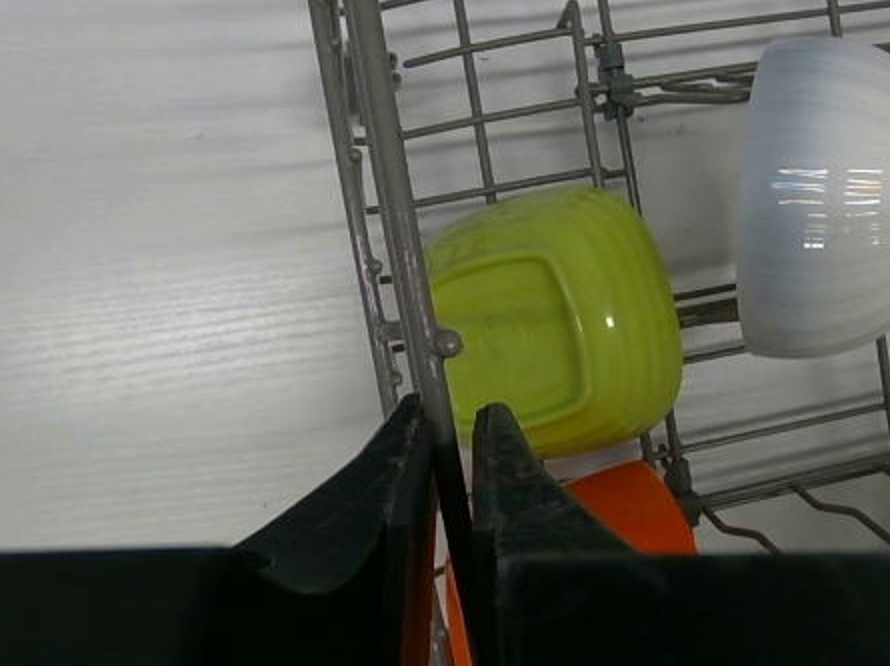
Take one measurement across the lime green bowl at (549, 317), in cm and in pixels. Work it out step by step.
Actual size ~ 9.4 cm
Edges: (534, 193), (581, 453)
Apparent size = sqrt((581 - 534)**2 + (453 - 193)**2) = 264 px
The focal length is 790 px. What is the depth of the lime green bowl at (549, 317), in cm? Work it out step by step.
Distance from the camera = focal length * actual size / apparent size = 790 * 9.4 / 264 = 28.1 cm
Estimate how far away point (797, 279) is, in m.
0.243
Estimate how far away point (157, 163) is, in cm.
34.4
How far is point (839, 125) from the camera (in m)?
0.237
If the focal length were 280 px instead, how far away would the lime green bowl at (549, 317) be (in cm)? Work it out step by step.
Distance from the camera = focal length * actual size / apparent size = 280 * 9.4 / 264 = 10.0 cm
